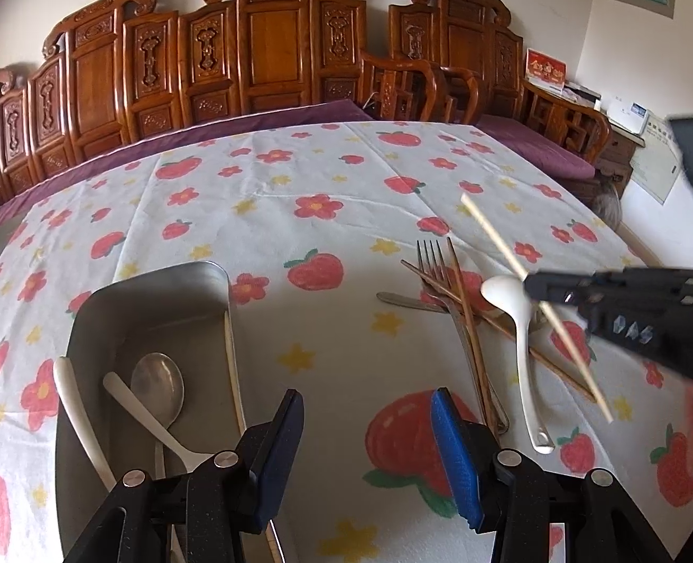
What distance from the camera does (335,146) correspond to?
49.7 centimetres

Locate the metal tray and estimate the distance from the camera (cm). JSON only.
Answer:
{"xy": [158, 294], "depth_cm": 21.1}

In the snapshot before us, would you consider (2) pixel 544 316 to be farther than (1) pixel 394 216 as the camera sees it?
No

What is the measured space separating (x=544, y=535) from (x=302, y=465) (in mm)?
152

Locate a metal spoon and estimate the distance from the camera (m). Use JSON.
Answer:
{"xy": [158, 384], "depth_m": 0.177}

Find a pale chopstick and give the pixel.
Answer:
[231,363]

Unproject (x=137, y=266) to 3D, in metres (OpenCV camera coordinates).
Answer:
(-0.215, -0.021, 0.285)

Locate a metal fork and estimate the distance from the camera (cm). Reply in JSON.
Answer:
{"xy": [435, 266], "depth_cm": 29.4}

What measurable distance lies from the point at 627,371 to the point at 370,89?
116.7 centimetres

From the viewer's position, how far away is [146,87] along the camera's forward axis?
869 mm

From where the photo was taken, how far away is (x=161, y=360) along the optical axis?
7.27 inches

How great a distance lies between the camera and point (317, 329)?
0.24 m

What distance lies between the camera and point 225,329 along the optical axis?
0.746 ft

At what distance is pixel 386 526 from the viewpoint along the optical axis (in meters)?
0.14

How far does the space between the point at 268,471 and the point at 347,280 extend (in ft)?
0.69

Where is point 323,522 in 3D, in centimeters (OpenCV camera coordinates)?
(-1.5, 13.0, 14.2)

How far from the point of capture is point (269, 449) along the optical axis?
0.262 feet

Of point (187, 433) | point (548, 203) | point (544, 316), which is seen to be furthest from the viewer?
point (548, 203)

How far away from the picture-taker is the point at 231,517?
0.06 metres

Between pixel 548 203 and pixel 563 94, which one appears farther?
pixel 563 94

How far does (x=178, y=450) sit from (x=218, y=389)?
51mm

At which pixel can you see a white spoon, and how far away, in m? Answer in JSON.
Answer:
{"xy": [520, 320], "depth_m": 0.225}
